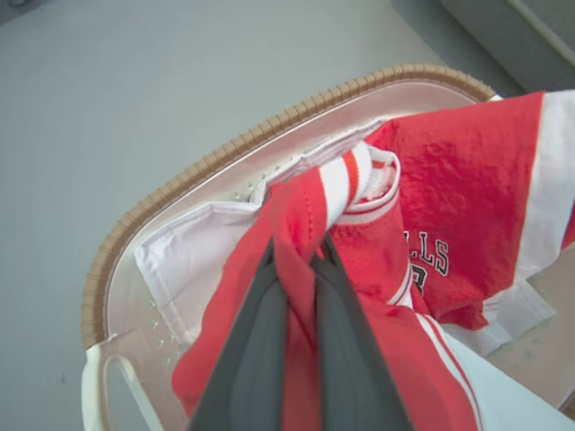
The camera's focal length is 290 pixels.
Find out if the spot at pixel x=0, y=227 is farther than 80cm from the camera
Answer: Nope
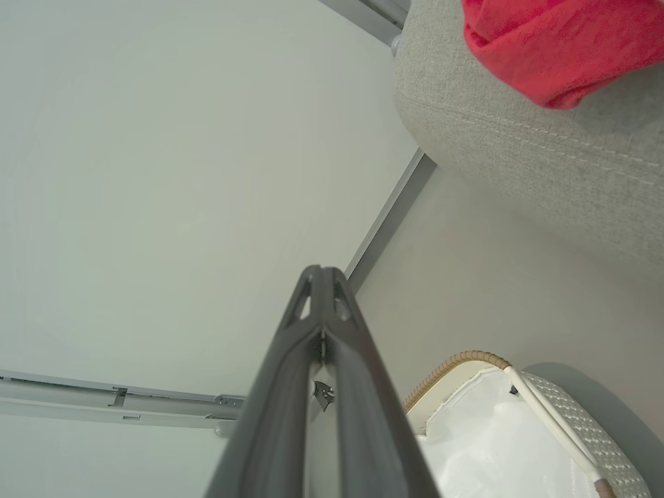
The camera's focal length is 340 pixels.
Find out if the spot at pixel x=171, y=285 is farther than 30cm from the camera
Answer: Yep
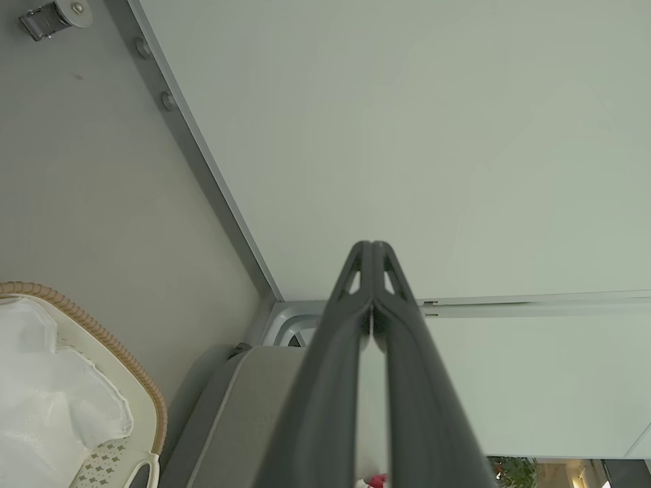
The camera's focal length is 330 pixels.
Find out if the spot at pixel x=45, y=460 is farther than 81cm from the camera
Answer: Nope
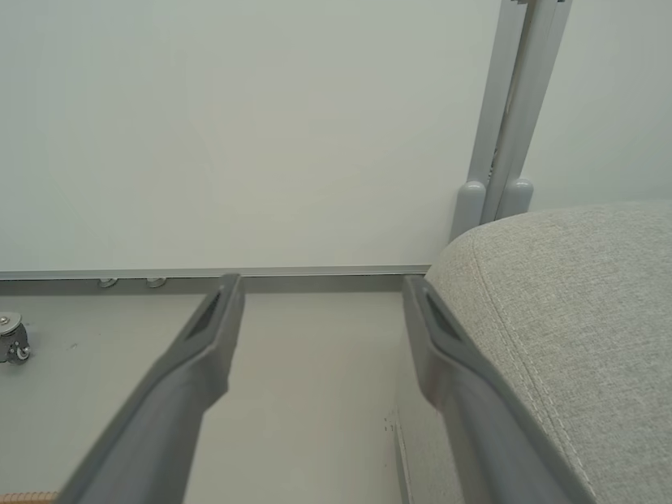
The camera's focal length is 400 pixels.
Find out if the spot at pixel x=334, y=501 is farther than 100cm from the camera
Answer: Nope
